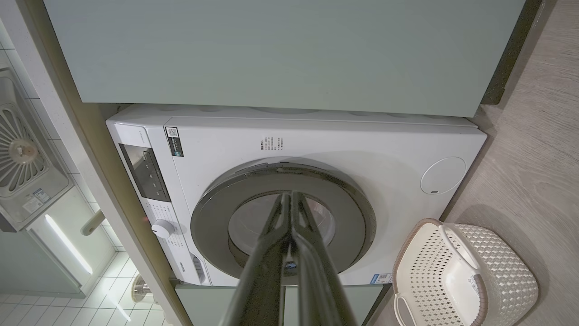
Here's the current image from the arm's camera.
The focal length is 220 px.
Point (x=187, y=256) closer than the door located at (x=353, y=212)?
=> No.
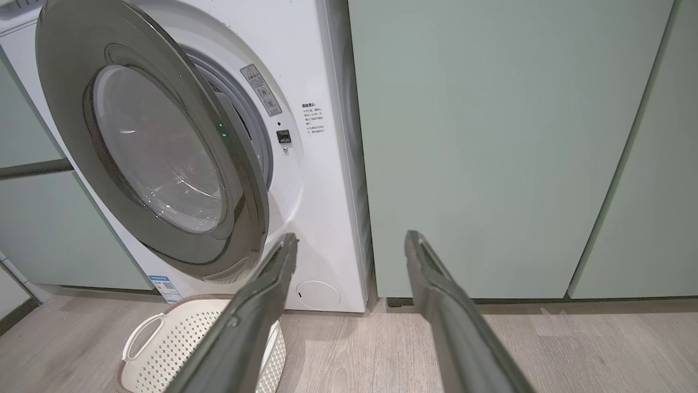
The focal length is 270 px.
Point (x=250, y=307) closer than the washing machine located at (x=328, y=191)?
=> Yes.
